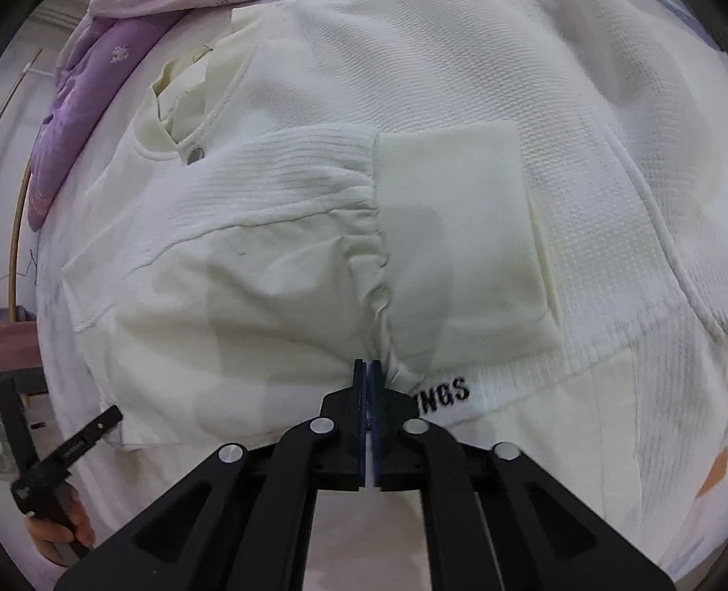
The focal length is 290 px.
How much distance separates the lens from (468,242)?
10.5cm

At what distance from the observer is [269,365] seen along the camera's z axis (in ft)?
0.425

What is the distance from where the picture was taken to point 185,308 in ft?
0.433

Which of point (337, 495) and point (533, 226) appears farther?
point (337, 495)

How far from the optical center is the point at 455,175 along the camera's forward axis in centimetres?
10.9

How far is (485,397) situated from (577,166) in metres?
0.110

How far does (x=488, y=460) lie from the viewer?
2.62 inches

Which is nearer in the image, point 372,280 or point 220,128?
point 372,280

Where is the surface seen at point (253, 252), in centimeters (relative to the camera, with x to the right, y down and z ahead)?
(-5.0, -2.0, 12.5)

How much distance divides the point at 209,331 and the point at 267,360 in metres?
0.036

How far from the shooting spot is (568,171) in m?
0.096

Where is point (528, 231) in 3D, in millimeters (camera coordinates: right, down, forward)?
(63, -25, 98)

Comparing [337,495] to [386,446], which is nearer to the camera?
[386,446]

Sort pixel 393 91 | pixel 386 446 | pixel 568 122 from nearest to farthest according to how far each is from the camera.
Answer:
pixel 386 446, pixel 568 122, pixel 393 91

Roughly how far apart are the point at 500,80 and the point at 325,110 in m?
0.093

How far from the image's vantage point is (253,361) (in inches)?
5.18

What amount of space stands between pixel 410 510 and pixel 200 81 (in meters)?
0.339

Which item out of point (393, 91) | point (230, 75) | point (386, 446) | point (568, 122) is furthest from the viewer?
point (230, 75)

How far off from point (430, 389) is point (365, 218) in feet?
0.246

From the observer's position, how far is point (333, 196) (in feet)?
0.388

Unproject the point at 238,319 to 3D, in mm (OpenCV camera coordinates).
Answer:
(-59, 11, 127)

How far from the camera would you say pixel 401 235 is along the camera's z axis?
0.113 meters

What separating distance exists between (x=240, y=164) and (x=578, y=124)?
17.3 cm
